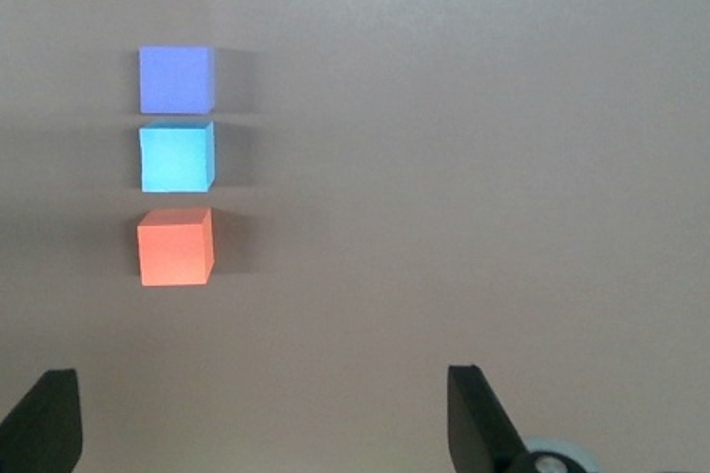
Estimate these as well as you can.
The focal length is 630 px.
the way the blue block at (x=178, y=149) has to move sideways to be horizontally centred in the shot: right.
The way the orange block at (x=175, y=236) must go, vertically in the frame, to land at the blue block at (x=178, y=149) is up.
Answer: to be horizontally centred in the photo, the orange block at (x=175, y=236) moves right.
